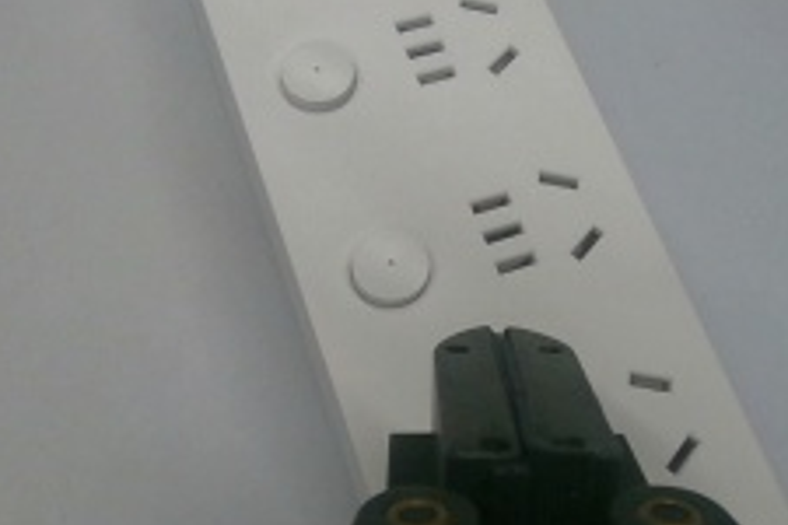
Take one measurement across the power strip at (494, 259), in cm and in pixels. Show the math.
Real size: about 6.6 cm
Edge pixels: (315, 346), (637, 191)
Apparent size = sqrt((637 - 315)^2 + (346 - 191)^2) = 357 px
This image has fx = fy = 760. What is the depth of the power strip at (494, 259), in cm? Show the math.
Depth = focal length * real size / apparent size = 760 * 6.6 / 357 = 14.1 cm
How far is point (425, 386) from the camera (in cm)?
12.9
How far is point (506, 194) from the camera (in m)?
0.140
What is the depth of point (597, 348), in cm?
13.3
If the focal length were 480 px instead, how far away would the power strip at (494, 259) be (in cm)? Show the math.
Depth = focal length * real size / apparent size = 480 * 6.6 / 357 = 8.9 cm
